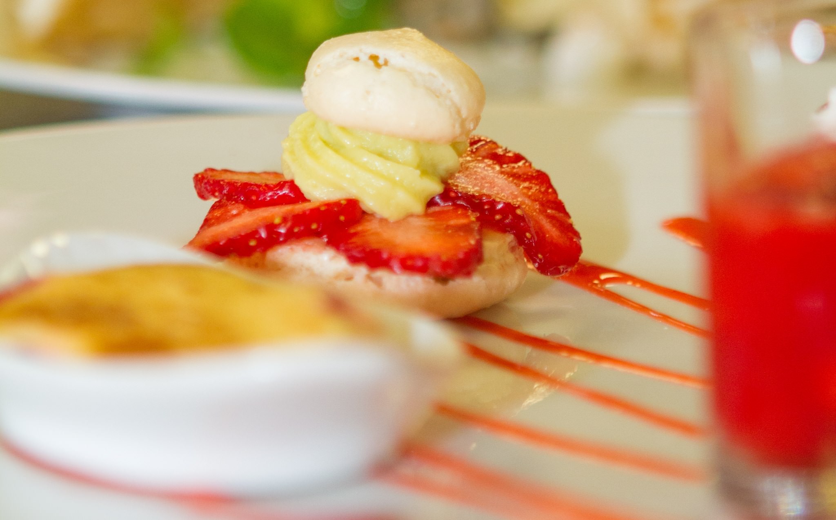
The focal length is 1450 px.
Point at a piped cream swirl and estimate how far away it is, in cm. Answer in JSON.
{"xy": [365, 166], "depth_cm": 29.4}
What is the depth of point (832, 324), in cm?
20.8
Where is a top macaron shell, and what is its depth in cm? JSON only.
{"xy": [394, 87], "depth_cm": 28.5}
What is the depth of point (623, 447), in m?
0.238
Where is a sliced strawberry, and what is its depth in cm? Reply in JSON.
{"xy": [270, 226], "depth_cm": 28.5}
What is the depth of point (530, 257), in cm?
30.0
